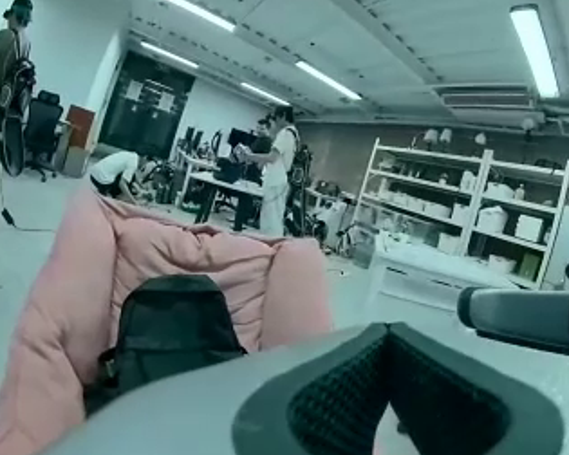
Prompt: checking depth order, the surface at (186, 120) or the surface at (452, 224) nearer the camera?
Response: surface at (452, 224)

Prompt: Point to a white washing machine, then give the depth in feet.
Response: no white washing machine in view

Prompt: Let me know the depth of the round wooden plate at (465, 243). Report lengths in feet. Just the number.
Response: not found

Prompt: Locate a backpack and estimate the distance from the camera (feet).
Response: (172, 329), 1.8 feet

